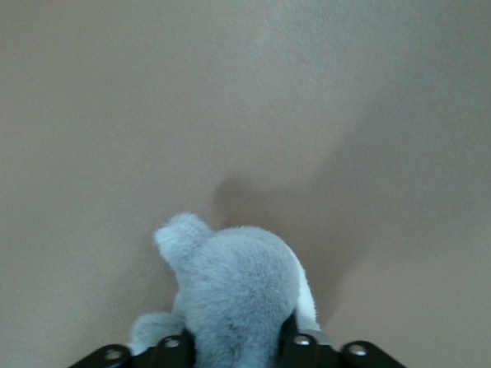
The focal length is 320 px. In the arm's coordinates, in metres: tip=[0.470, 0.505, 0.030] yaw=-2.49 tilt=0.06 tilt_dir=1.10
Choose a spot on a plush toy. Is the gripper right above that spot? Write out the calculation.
Plush toy: at (242, 281)
Going straight down, the gripper lands at: (244, 314)
Offset right in the image ≈ 0.003 m
Offset up in the image ≈ 0.033 m
Image right, in the arm's axes = (cos(yaw), sin(yaw)) = (cos(-2.49), sin(-2.49)) = (-0.795, -0.606)
Image up, in the arm's axes = (-sin(yaw), cos(yaw)) = (0.606, -0.795)
Move = offset right * image right + offset up * image up = 0.003 * (-0.795, -0.606) + 0.033 * (0.606, -0.795) = (0.018, -0.028) m
Target = tip + move = (0.470, 0.505) + (0.018, -0.028) = (0.488, 0.477) m
Length of the move = sqrt(0.018^2 + (-0.028)^2) = 0.033 m
Lined up (within 0.02 m)? 0.033 >= 0.02, so no
